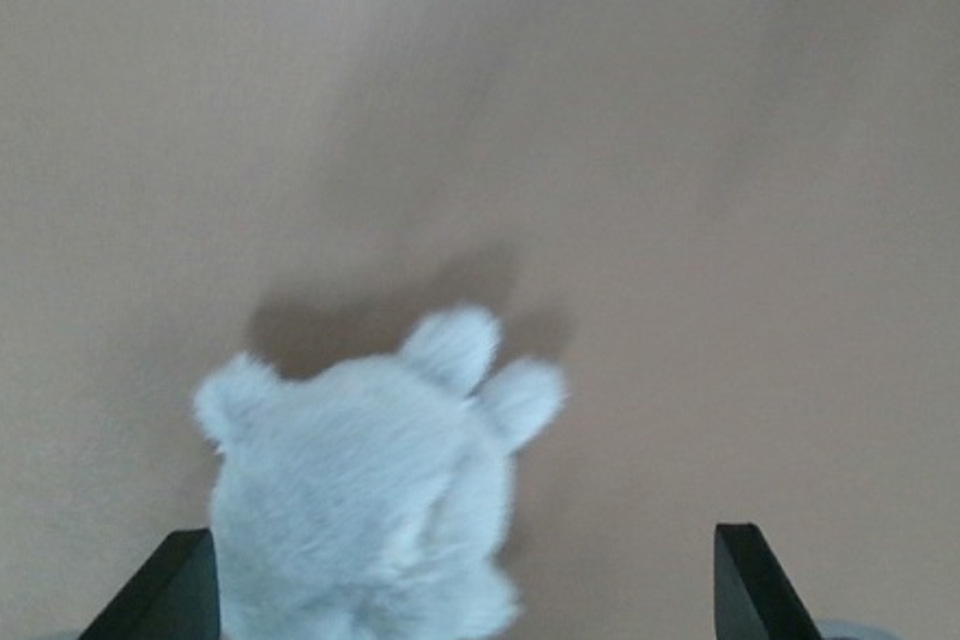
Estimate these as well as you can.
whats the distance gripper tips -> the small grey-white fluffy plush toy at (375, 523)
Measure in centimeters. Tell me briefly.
Estimated at 5.1 centimeters.
